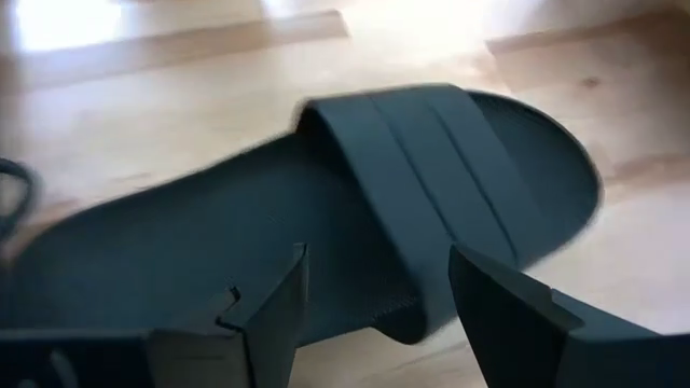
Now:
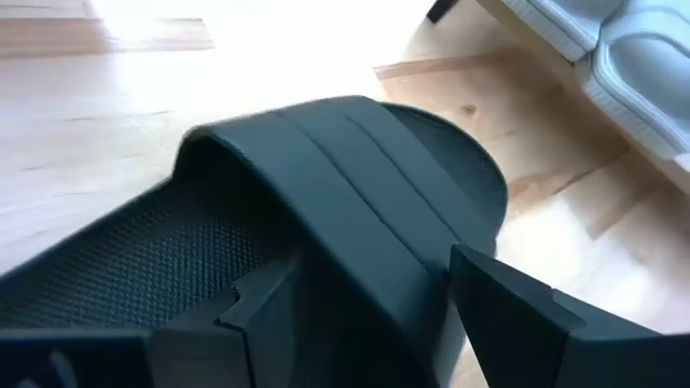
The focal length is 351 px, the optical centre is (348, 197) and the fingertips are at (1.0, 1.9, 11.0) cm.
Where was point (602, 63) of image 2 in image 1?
out of view
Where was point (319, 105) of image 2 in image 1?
[407, 92]
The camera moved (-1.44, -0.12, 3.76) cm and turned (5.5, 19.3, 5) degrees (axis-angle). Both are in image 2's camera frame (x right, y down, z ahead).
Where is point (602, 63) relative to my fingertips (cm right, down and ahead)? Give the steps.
Match in image 1: out of view, so can't triangulate
Estimated depth ≈ 22.5 cm
Right of the camera ≈ 16.5 cm
Down from the camera ≈ -8.7 cm
Offset = (right, down, depth) - fingertips = (16.5, -8.7, 22.5) - (1.0, 1.9, 11.0) = (15.5, -10.6, 11.5) cm
Would the fingertips close on that exact spot? no
